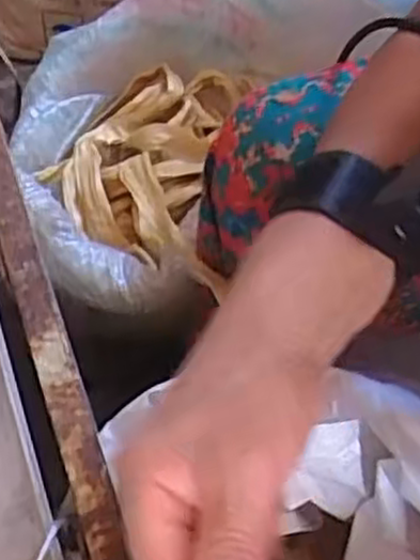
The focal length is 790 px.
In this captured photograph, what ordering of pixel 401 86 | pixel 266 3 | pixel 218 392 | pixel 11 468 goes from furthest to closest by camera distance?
pixel 266 3 > pixel 11 468 > pixel 401 86 > pixel 218 392

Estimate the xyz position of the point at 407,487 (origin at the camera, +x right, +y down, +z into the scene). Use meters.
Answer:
(0.112, 0.118, 0.456)

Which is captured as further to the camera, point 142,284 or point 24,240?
point 142,284

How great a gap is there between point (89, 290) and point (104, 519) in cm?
22.0

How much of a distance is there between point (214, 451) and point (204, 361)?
0.034 m

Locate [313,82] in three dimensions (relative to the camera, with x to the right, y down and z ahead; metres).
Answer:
(0.057, -0.109, 0.435)

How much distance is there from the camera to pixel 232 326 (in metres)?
0.297

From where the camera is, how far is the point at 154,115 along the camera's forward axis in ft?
2.359

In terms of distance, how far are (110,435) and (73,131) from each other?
1.212 ft

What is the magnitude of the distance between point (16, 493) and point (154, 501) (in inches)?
5.58

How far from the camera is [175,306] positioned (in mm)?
593

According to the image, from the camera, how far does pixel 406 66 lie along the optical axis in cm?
36.9

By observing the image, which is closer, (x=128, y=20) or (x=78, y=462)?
(x=78, y=462)

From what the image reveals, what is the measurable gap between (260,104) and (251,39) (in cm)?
30.5

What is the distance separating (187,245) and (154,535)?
32.1 centimetres

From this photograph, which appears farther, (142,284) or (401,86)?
(142,284)

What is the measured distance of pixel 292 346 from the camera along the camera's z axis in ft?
0.975

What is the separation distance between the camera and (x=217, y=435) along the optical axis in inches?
10.73

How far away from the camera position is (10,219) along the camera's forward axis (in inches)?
18.98

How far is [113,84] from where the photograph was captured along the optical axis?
0.759 m

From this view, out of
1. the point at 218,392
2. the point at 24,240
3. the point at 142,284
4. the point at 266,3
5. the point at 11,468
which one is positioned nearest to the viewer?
the point at 218,392

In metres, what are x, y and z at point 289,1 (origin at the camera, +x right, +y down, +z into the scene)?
(0.071, -0.251, 0.707)

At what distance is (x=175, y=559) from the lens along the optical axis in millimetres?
273
